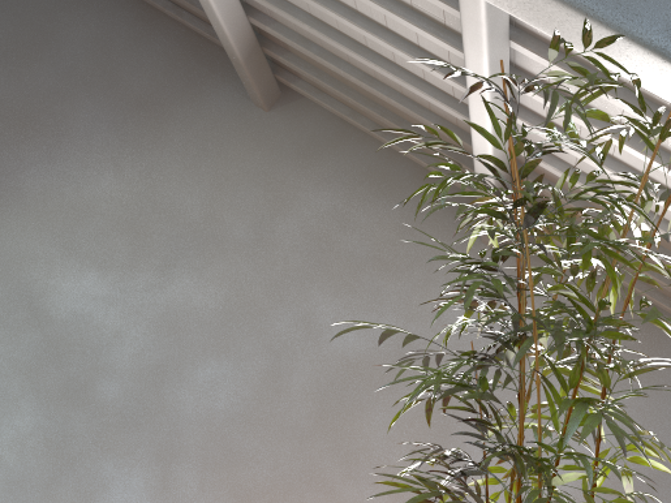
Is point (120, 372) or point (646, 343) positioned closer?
point (646, 343)

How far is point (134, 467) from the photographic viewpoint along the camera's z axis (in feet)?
26.3

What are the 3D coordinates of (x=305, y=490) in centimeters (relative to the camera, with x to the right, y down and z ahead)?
(-21, 163, 781)

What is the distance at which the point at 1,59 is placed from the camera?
912 centimetres

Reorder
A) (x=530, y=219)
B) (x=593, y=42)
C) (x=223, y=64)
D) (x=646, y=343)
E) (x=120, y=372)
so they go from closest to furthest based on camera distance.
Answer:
(x=530, y=219) → (x=593, y=42) → (x=646, y=343) → (x=120, y=372) → (x=223, y=64)

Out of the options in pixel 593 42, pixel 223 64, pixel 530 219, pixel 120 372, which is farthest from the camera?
pixel 223 64

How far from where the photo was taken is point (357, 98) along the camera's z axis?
7.81 meters

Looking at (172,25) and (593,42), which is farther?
(172,25)

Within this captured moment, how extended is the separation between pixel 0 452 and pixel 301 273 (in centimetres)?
249

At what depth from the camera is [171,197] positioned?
858cm

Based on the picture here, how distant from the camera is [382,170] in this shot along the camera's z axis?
8.39m

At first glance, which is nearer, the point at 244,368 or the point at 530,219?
the point at 530,219

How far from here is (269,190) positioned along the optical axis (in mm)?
8475

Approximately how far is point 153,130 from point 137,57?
612 millimetres

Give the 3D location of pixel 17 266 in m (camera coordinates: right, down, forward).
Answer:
(-2.34, 0.12, 8.60)

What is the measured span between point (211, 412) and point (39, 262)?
1.75 m

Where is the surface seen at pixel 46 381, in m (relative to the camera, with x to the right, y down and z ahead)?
(-2.07, 0.93, 8.31)

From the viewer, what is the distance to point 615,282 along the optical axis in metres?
3.22

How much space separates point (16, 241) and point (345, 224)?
2461 mm

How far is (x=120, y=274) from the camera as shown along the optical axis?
27.8ft

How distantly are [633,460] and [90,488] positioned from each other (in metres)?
5.30

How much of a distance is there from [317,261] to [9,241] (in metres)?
2.32

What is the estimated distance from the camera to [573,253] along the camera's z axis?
353cm
